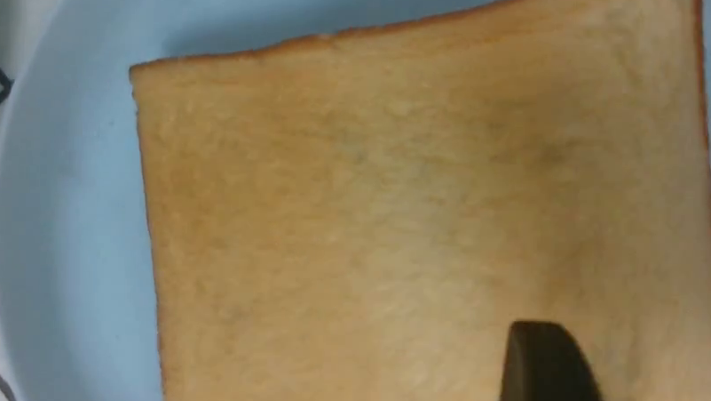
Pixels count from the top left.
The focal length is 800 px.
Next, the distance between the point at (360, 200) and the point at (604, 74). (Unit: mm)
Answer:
~52 millimetres
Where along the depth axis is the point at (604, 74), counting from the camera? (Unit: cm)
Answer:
~15.1 centimetres
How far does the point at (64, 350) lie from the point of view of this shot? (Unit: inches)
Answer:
~7.3 inches
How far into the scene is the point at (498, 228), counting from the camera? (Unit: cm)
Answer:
~15.4 centimetres
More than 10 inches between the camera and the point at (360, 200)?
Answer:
no
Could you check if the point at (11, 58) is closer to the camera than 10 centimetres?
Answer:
no
